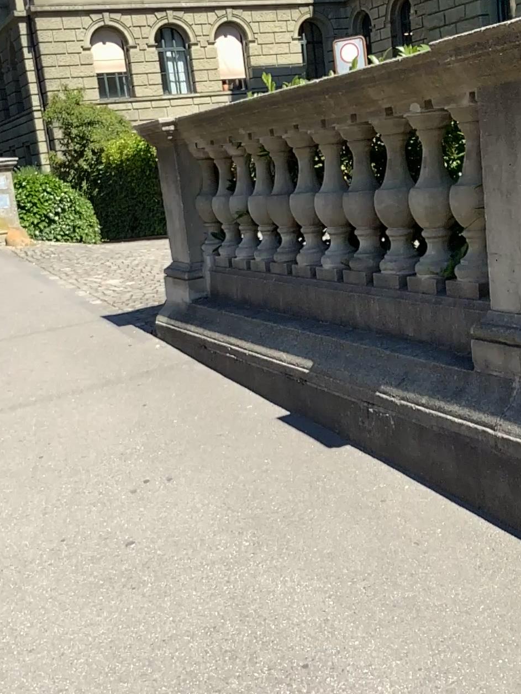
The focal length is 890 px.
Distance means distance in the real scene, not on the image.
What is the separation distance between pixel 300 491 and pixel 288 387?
3.12 ft

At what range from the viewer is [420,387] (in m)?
3.15

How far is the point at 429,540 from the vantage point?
2771mm

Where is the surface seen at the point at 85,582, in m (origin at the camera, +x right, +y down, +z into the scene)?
(-0.54, 0.73, 2.79)

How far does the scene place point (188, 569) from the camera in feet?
9.13

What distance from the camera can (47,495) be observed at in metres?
3.43

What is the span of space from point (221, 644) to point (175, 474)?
1.18 meters

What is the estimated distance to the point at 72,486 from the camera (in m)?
3.48

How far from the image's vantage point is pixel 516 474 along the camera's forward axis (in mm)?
2709

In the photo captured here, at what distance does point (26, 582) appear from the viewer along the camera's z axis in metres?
2.83

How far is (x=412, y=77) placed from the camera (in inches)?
118

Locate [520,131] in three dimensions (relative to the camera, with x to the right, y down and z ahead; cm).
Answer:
(78, -65, 263)

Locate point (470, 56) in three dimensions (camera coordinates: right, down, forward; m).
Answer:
(0.64, -0.89, 2.68)

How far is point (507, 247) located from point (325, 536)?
1.10 metres

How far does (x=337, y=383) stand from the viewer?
12.0 ft
